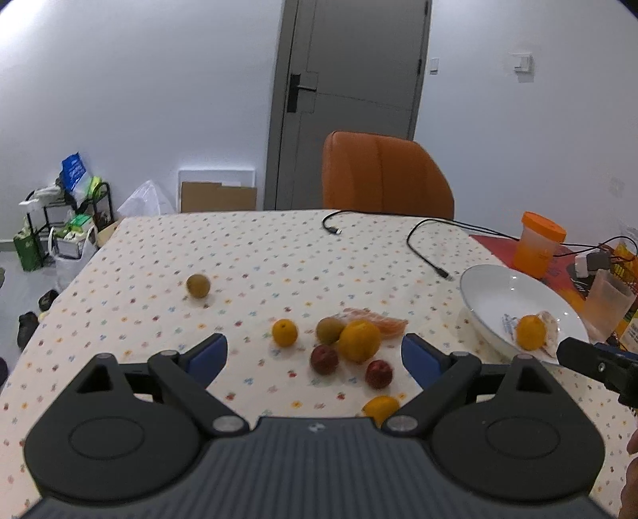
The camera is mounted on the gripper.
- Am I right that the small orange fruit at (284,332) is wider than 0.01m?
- yes
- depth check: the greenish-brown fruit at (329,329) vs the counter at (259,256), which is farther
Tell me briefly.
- The counter.
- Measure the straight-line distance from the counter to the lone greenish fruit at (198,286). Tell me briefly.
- Roughly 0.119m.
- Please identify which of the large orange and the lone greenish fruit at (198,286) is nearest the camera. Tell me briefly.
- Closer: the large orange
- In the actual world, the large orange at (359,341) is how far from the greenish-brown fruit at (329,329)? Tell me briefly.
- Looks like 0.031m.
